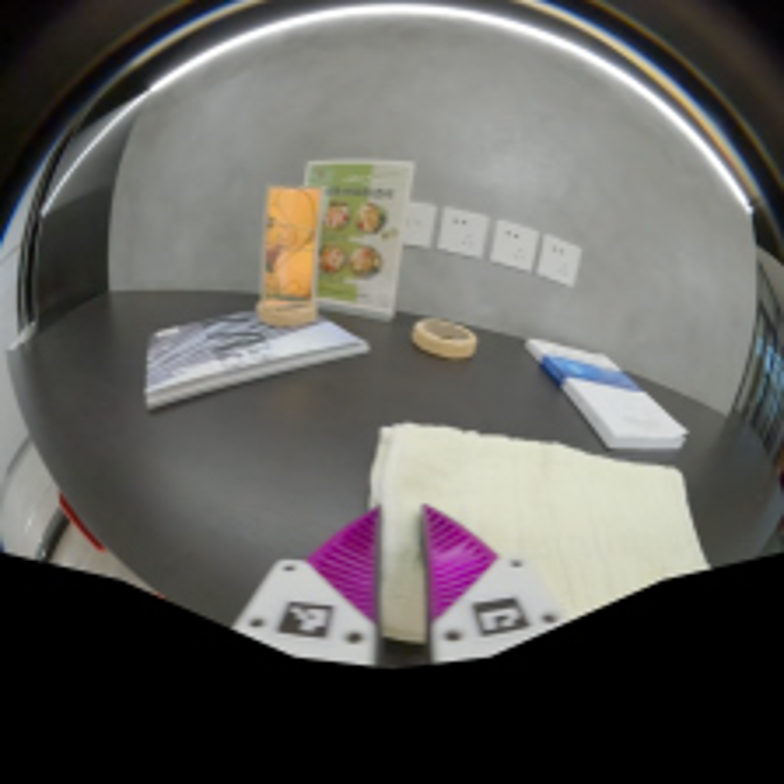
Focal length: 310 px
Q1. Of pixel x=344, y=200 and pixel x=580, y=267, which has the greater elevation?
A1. pixel x=344, y=200

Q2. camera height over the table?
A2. 18.1cm

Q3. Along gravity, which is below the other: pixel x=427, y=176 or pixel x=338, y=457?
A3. pixel x=338, y=457

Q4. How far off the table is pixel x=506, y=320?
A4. 3.5cm

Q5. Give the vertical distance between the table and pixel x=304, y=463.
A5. 0.0cm

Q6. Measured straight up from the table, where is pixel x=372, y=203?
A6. 21.9cm

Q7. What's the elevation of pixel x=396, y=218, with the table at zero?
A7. 19.4cm

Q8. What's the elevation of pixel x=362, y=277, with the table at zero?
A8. 7.5cm

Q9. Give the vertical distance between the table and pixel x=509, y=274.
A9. 13.0cm

